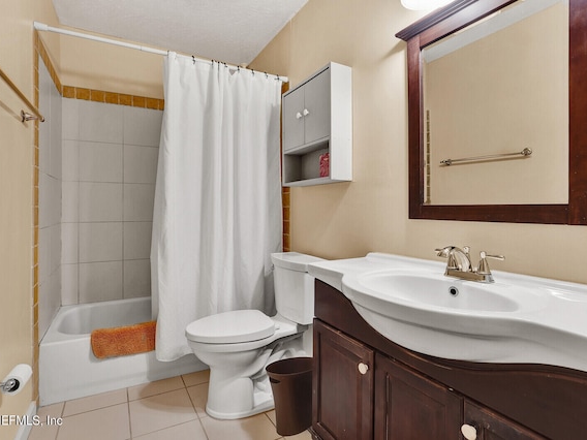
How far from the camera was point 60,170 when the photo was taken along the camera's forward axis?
91.9 inches

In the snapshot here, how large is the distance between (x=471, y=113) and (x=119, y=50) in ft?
8.55

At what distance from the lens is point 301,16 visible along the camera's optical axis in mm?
2161

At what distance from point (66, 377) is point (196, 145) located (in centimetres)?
152

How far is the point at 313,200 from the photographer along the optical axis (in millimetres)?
2078

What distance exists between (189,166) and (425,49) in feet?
4.59

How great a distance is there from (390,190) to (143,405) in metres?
1.72

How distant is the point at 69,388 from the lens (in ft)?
6.00

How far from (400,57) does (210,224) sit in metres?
1.38

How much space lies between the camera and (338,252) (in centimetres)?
185

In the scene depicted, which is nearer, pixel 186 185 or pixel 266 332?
pixel 266 332

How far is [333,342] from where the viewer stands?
1.21 metres

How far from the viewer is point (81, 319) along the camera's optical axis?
92.2 inches

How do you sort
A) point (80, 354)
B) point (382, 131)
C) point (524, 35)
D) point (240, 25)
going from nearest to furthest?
point (524, 35), point (382, 131), point (80, 354), point (240, 25)

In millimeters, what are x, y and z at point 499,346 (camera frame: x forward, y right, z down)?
(679, 410, 252)

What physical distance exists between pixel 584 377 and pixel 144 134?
2852 millimetres

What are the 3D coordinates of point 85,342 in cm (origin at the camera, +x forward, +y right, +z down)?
(186, -119, 70)

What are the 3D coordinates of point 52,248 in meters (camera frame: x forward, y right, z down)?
(2.09, -1.55, 0.18)

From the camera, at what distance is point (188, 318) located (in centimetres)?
203

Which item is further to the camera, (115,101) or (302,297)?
(115,101)

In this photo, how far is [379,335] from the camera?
1008 mm

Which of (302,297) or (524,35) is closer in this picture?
(524,35)

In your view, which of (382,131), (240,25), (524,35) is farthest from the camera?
(240,25)
